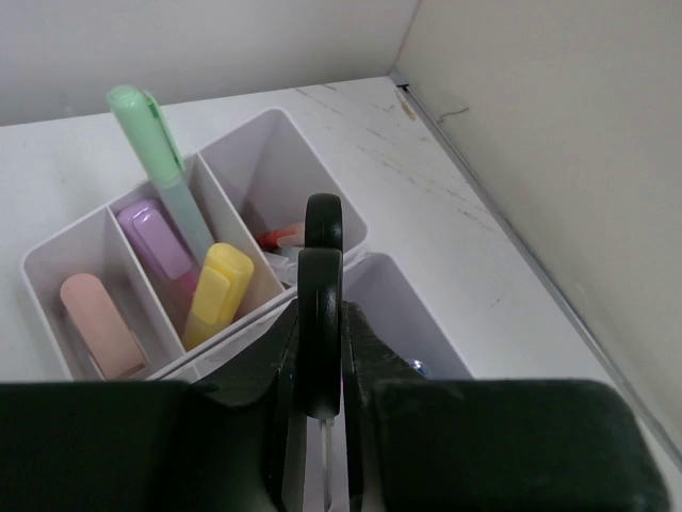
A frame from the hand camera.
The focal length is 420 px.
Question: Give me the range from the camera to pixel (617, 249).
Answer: Pixel (617, 249) sits about 381 mm away.

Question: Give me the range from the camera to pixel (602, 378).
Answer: Pixel (602, 378) sits about 382 mm away.

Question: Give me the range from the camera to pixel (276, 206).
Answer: Pixel (276, 206) sits about 264 mm away.

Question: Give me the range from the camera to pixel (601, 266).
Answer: Pixel (601, 266) sits about 398 mm away.

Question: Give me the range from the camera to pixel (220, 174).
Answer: Pixel (220, 174) sits about 249 mm away.

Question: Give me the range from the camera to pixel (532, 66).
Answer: Pixel (532, 66) sits about 395 mm away.

